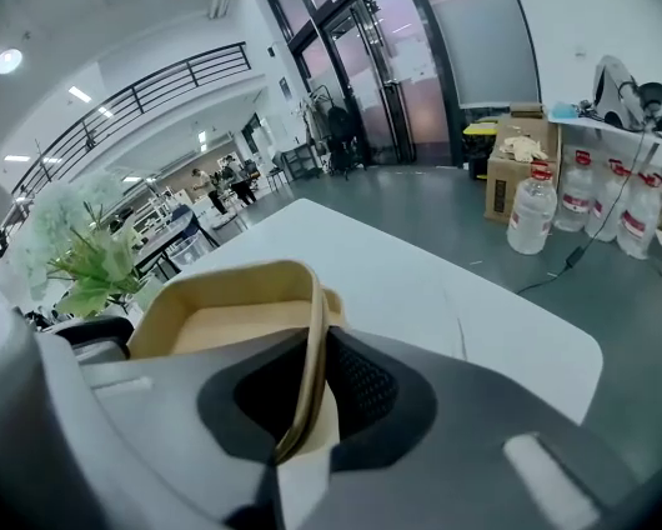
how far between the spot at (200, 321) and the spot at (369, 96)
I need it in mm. 3314
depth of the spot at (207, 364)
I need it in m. 0.068
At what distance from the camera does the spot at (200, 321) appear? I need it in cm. 14.8
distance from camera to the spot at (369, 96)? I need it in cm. 215.0
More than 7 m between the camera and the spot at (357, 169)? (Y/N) N
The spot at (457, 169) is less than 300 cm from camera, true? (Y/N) Y
